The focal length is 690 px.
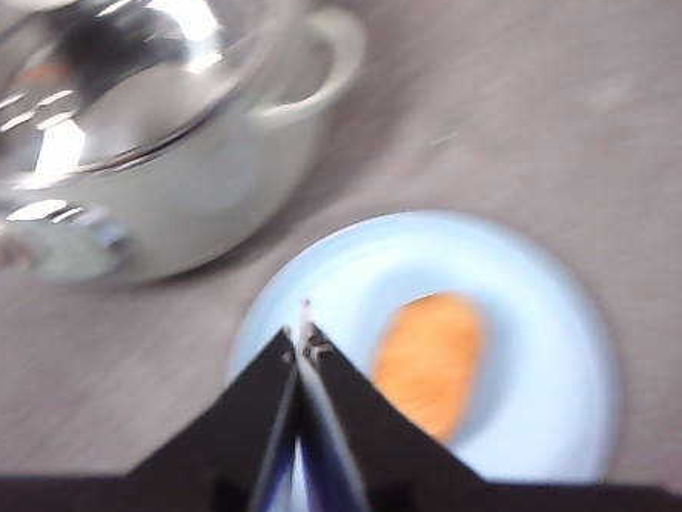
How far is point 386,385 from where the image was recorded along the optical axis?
35.0 centimetres

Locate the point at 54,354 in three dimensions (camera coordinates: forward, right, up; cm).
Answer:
(43.3, -18.0, -6.2)

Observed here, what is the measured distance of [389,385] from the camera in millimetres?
350

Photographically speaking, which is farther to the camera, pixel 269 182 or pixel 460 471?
pixel 269 182

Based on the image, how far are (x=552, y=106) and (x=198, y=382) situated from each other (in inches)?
11.70

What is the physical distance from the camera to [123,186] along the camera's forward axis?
0.339m

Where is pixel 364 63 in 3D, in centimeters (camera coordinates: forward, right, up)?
(51.2, 1.8, 14.4)

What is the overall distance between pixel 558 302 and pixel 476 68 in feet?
0.625

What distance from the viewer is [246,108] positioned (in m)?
0.351

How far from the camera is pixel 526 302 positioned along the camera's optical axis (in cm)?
41.3

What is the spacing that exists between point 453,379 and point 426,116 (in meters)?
0.210

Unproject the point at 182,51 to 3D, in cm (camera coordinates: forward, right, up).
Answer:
(49.6, -11.7, 15.0)

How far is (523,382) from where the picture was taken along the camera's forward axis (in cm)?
39.9

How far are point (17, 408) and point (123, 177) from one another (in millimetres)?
181

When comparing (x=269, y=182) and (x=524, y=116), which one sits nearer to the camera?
(x=269, y=182)

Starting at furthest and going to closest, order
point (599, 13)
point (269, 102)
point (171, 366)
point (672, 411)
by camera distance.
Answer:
point (599, 13) > point (171, 366) > point (672, 411) > point (269, 102)

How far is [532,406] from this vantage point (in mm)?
392

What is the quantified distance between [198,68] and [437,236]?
21.8cm

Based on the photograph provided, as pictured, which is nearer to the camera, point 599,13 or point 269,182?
point 269,182

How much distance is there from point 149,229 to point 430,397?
0.565 ft

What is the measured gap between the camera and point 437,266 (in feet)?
1.406

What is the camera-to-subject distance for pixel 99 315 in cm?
44.2

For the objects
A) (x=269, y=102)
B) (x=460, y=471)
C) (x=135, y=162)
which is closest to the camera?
(x=460, y=471)
